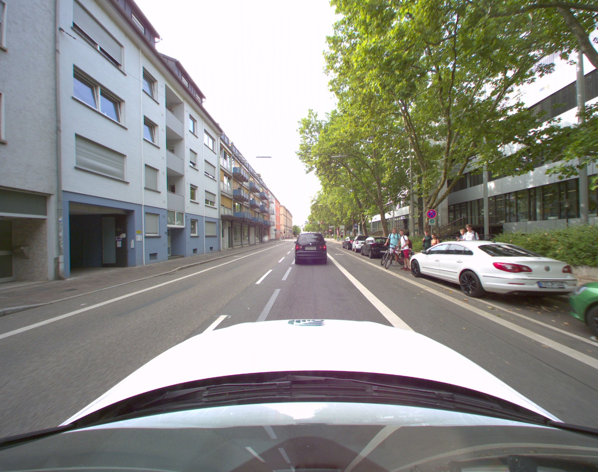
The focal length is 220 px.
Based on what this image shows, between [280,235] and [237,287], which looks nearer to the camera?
[237,287]

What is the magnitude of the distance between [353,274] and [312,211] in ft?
183

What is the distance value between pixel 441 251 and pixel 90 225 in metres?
16.7

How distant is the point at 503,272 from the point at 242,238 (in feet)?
97.3

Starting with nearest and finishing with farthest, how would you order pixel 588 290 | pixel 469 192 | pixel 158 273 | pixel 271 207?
pixel 588 290 < pixel 158 273 < pixel 469 192 < pixel 271 207

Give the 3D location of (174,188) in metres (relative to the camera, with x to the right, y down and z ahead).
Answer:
(-9.72, -3.46, 16.96)

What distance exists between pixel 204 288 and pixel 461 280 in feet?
23.9

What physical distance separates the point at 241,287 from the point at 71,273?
743cm

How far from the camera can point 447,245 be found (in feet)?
22.6

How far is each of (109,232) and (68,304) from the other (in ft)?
25.5

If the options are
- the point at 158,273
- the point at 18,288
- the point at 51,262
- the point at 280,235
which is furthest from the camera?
the point at 280,235

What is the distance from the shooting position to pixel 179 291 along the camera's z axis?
6521mm

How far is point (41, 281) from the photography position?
8037mm

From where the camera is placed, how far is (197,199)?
62.0 feet

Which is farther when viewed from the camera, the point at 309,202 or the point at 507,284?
the point at 309,202

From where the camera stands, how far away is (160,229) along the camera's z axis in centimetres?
1406

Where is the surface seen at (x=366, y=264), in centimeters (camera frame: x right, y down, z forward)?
(338, 158, 1200)

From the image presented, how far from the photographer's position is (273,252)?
72.1ft

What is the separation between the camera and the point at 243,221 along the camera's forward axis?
31761 mm

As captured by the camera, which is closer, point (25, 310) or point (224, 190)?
point (25, 310)

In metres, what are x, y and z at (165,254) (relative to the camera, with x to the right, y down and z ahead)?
(-8.92, 1.29, 14.45)

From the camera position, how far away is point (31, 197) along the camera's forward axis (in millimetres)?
7802

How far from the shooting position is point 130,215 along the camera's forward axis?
11986 millimetres
